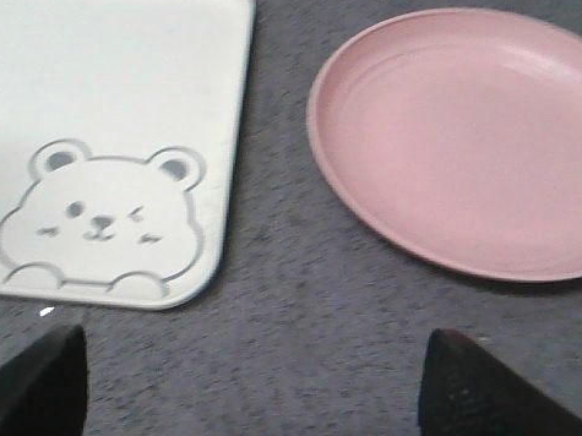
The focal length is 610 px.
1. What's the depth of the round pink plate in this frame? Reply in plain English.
It's 35.9 centimetres away.
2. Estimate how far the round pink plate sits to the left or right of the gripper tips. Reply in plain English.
My estimate is 13.5 centimetres to the right.
